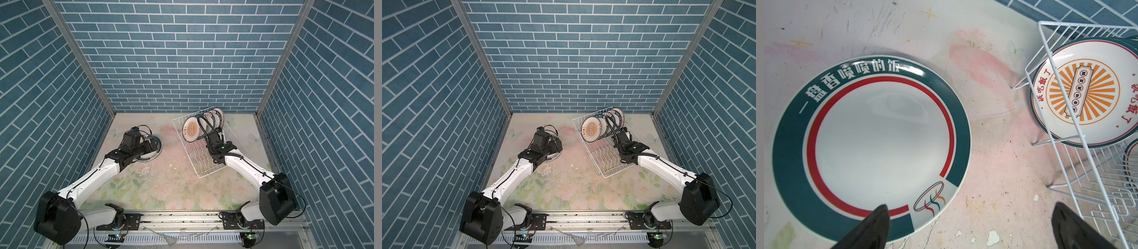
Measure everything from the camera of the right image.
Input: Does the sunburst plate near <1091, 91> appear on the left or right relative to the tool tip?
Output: Looks like right.
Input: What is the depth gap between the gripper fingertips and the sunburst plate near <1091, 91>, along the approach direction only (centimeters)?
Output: Roughly 22.0 centimeters ahead of the tips.
